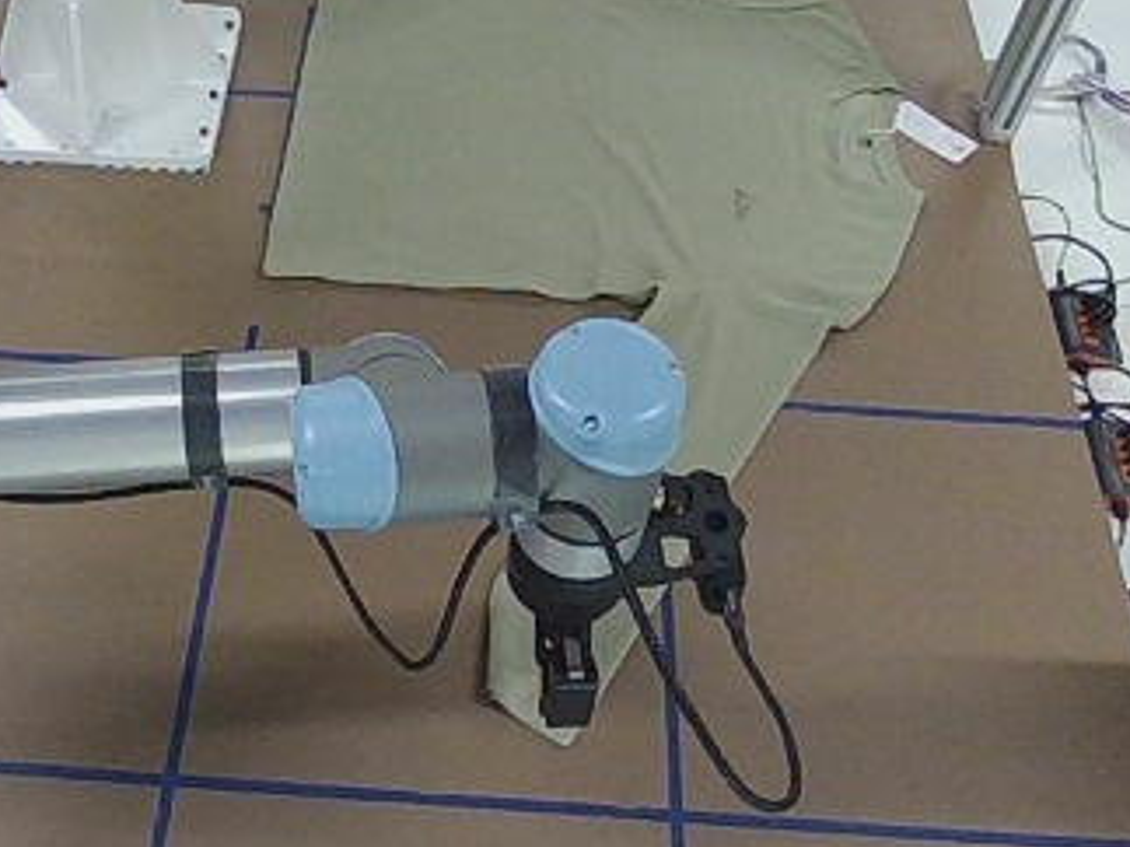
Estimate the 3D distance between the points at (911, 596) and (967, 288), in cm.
37.3
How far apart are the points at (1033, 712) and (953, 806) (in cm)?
11.6
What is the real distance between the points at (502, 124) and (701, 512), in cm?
79.4
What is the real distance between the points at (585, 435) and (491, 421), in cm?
4.7
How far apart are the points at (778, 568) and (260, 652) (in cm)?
45.4
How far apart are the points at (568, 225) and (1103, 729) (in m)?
0.68
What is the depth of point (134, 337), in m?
1.27
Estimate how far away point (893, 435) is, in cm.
121.6
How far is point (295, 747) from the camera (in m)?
1.03
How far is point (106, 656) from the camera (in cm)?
108.2
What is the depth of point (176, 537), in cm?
114.8
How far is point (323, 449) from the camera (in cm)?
62.0
